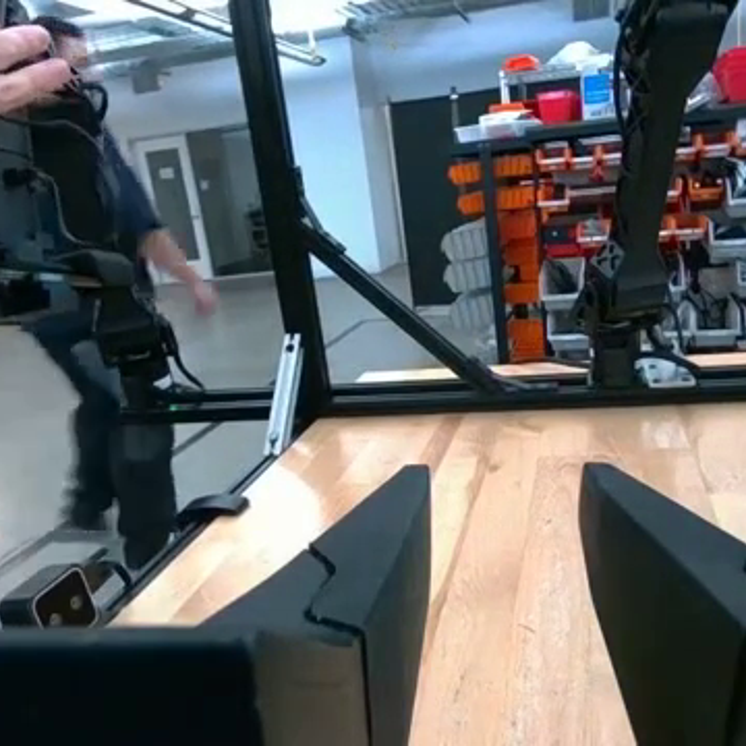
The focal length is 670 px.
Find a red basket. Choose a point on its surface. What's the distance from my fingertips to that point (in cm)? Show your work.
Where the fingertips would meet: at (503, 489), depth ≈ 10.9 cm
Red basket: at (740, 65), depth ≈ 204.0 cm
Forward = object depth - fingertip depth = 204.0 - 10.9 = 193.1 cm
Right of the fingertips ≈ 91.8 cm
Down from the fingertips ≈ -97.1 cm
Total distance = sqrt(forward^2 + right^2 + down^2) = sqrt(193.1^2 + 91.8^2 + (-97.1)^2) = 234.8 cm
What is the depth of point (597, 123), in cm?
218.6
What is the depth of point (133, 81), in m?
4.53
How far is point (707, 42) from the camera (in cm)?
56.0
